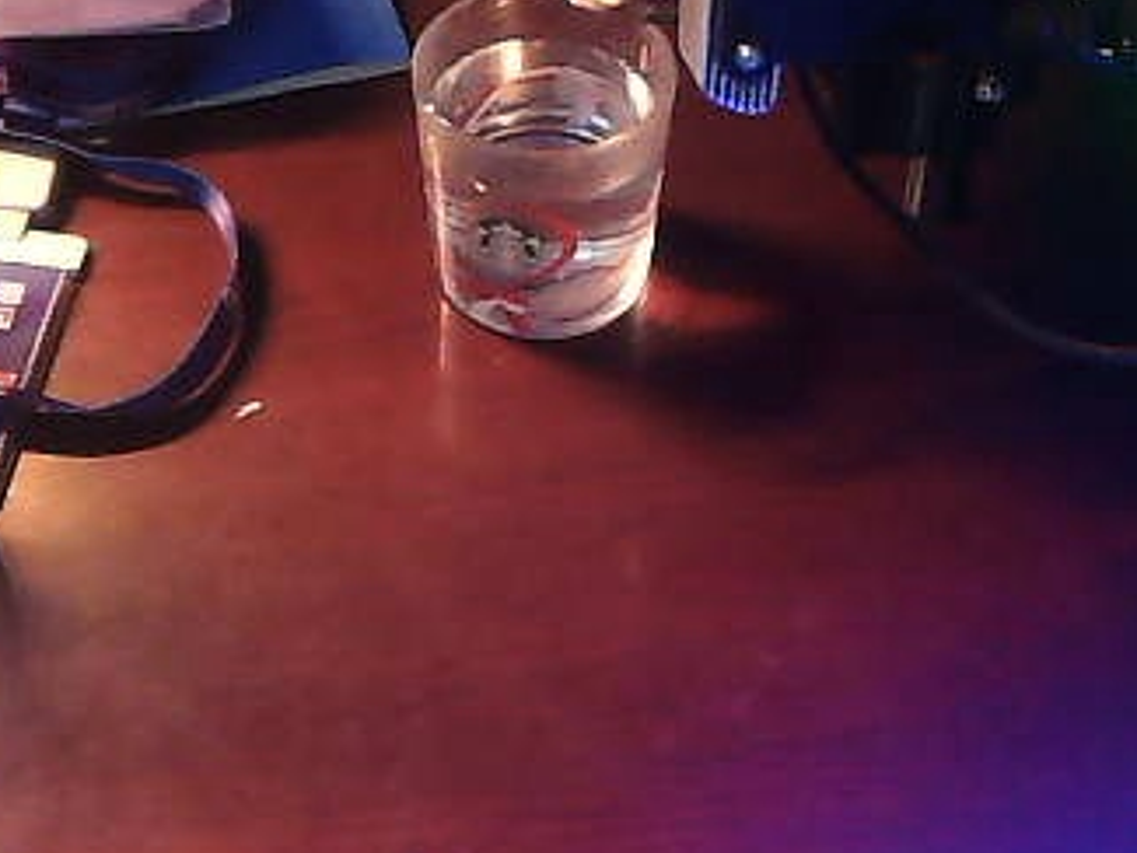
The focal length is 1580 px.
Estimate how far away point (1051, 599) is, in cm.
46.5
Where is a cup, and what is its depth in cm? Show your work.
Pixel: (544, 85)
Opposite edges: (425, 160), (662, 160)
Span in the image = 662 - 425 = 237 px
Real span ~ 7.1 cm
Depth = focal length * real span / span in the image = 1580 * 7.1 / 237 = 47.3 cm
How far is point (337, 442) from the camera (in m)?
0.49
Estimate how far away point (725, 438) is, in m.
0.50
